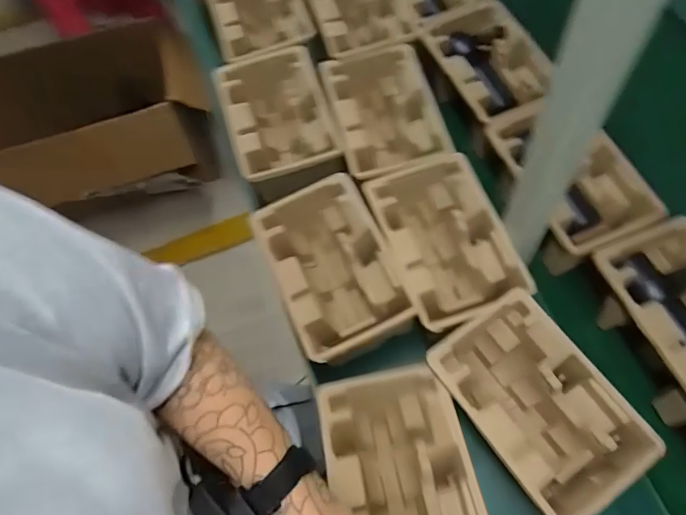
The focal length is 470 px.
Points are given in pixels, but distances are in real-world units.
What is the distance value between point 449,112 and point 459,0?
17.4cm

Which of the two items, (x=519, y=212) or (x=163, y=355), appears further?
(x=519, y=212)

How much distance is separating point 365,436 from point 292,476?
0.218 meters

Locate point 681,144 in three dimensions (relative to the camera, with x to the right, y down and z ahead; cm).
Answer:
(55.9, -18.6, 73.0)

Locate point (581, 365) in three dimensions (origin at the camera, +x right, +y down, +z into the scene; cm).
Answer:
(27.1, 12.3, 50.1)

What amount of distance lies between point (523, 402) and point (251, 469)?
0.370 m

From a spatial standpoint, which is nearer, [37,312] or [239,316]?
[37,312]

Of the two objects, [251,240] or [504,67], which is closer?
[504,67]

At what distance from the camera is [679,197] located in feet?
2.507

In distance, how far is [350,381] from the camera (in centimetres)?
52.7

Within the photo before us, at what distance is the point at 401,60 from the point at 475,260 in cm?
33.7

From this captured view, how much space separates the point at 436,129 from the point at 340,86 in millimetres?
169

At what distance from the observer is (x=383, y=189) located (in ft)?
2.103

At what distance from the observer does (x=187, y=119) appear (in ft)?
4.430

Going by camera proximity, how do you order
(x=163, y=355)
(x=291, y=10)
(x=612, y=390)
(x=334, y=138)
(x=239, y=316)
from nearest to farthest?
(x=163, y=355), (x=612, y=390), (x=334, y=138), (x=291, y=10), (x=239, y=316)

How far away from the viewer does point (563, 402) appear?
49.7cm

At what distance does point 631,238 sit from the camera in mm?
558

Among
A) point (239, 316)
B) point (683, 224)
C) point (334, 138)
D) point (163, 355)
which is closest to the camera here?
point (163, 355)

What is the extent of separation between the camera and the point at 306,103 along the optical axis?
71.4cm

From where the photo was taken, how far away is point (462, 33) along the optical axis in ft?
2.520

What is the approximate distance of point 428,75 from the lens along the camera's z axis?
790 millimetres

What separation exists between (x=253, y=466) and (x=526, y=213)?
38.9cm

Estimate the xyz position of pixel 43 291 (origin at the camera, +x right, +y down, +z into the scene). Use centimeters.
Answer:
(-14.6, 1.7, 24.3)
